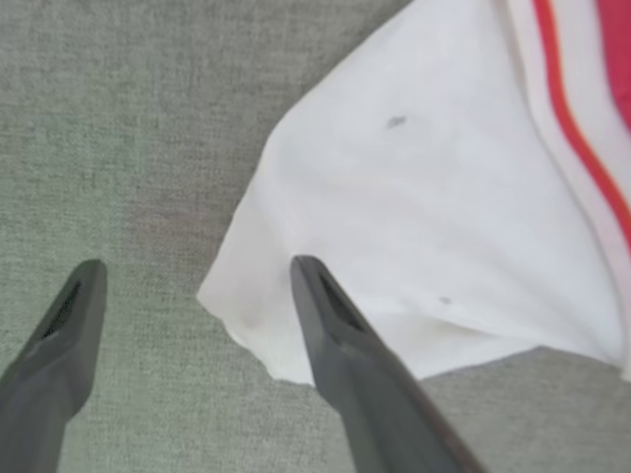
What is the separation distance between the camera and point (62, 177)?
119 millimetres

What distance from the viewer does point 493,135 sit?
122 mm

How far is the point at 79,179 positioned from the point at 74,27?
1.62 inches

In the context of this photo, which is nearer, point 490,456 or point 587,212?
point 587,212

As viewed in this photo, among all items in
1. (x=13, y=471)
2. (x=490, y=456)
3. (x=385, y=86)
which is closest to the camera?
(x=13, y=471)

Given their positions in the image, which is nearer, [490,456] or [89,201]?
[89,201]

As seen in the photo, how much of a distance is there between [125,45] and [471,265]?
106 mm

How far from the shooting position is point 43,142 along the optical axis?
0.379 feet

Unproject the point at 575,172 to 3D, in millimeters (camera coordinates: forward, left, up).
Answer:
(128, -62, 16)

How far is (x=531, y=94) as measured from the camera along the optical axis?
0.120 meters

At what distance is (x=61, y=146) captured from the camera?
117mm

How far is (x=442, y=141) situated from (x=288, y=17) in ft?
0.161

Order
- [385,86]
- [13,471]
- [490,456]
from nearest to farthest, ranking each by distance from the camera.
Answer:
[13,471] < [385,86] < [490,456]

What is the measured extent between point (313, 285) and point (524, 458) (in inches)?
4.28

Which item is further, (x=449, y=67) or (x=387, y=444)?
(x=449, y=67)

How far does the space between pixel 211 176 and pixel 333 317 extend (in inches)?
2.17

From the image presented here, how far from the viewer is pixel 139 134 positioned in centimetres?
11.8

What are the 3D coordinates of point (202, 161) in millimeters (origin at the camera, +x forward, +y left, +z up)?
(122, 30, 20)

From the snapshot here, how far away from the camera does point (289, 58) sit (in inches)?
4.65

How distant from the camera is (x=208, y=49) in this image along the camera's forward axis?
0.115 meters

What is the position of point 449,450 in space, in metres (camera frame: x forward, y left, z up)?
(0.068, -0.017, -0.028)

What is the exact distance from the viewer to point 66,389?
2.76 inches

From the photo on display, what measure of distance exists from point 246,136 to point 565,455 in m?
0.139
